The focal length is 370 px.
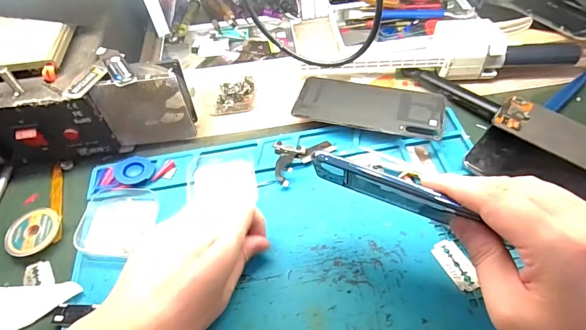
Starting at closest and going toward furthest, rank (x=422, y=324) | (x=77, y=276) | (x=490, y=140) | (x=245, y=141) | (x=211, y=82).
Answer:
(x=422, y=324) → (x=77, y=276) → (x=490, y=140) → (x=245, y=141) → (x=211, y=82)

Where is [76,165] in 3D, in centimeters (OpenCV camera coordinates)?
(-22.5, 0.0, 39.3)

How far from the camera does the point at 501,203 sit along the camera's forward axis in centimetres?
19.1

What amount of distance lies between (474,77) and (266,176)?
0.261m

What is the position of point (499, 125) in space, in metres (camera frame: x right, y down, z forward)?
(0.198, -0.039, 0.354)

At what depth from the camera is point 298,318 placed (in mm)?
285

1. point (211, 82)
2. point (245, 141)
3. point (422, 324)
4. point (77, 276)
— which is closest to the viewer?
point (422, 324)

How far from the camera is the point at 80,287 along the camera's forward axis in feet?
1.018

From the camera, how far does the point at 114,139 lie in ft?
1.250

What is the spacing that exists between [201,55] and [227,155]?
180 millimetres

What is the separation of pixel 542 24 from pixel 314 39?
27.6 cm

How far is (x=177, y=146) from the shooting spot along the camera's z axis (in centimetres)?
39.6

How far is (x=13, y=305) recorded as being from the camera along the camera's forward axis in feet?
1.012

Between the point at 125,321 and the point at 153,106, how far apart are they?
206mm

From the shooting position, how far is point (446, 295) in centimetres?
28.5

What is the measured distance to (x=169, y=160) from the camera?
1.243 ft

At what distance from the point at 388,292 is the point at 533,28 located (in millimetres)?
380

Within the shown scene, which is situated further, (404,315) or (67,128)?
(67,128)

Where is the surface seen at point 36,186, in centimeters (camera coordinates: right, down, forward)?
(-26.0, 2.1, 38.4)

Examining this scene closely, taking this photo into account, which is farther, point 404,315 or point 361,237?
point 361,237

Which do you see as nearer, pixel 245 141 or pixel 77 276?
pixel 77 276

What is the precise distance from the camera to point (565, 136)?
0.349 meters

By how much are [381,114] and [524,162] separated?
0.136 m
